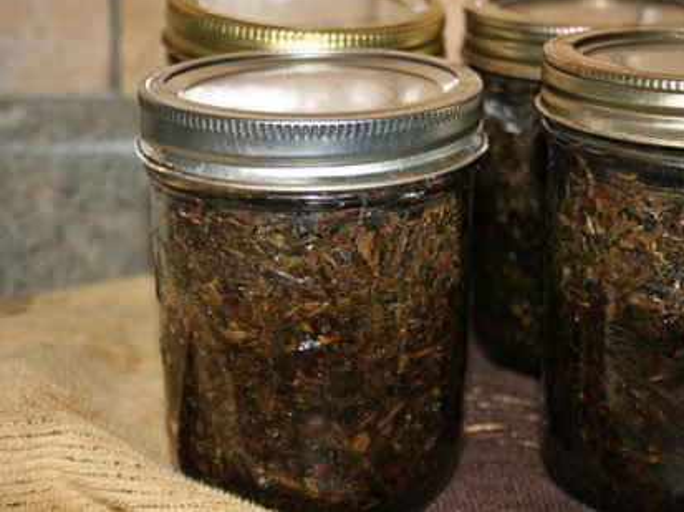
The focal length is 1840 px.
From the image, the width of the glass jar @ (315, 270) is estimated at 82 mm.
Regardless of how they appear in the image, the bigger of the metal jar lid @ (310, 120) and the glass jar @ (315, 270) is the glass jar.
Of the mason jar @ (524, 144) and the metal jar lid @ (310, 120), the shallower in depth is the metal jar lid.
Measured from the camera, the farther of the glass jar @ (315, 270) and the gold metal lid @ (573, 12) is the gold metal lid.
